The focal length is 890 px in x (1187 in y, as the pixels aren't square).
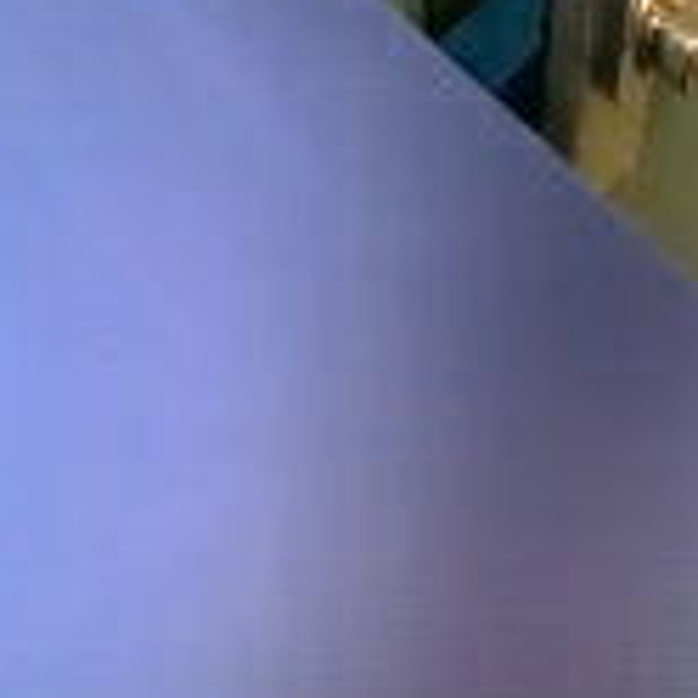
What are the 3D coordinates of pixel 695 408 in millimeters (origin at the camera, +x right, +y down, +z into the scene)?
(26, 3, 64)

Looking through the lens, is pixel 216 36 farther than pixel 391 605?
Yes

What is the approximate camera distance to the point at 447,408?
0.219ft

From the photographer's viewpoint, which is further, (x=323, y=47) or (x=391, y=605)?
(x=323, y=47)

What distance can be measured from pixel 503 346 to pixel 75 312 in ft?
0.114

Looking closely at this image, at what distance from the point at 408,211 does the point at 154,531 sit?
0.028 m

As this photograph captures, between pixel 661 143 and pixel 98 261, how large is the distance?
0.334ft

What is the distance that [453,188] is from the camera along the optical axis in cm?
7.5

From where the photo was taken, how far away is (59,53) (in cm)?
8.7

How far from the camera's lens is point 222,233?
0.076 m

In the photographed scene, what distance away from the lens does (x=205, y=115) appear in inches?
3.22

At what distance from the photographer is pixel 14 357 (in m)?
0.073

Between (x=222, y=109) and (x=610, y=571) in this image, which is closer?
(x=610, y=571)

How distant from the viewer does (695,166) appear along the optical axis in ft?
0.462

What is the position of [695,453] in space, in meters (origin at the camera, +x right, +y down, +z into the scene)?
(0.025, 0.006, 0.063)

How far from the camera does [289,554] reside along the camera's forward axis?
2.50 inches

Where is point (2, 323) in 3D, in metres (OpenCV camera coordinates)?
(-0.028, -0.002, 0.075)

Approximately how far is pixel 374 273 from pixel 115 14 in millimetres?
36

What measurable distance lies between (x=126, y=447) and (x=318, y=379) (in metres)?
0.015

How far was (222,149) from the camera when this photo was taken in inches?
3.15

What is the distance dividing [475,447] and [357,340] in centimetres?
1.2
